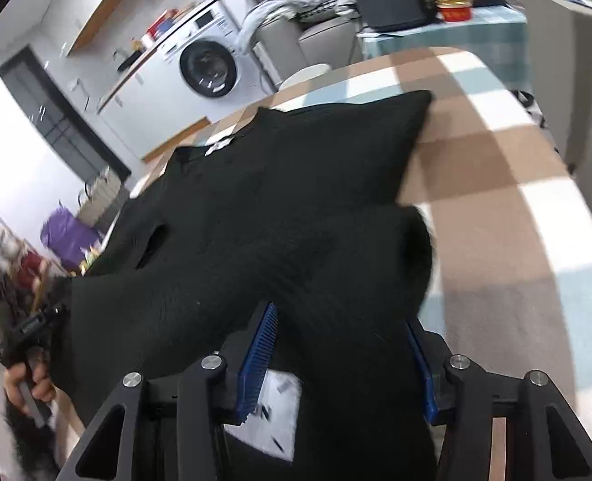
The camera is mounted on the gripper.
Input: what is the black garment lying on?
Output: it's lying on a table with a checkered cloth.
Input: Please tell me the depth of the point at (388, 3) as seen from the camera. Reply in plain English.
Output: That's 67.4 cm.
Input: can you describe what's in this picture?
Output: a black garment is spread over a checkered tablecloth in front of a gripper with blue pads, with a front-loading washing machine in the background.
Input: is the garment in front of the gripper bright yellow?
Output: no, it's black
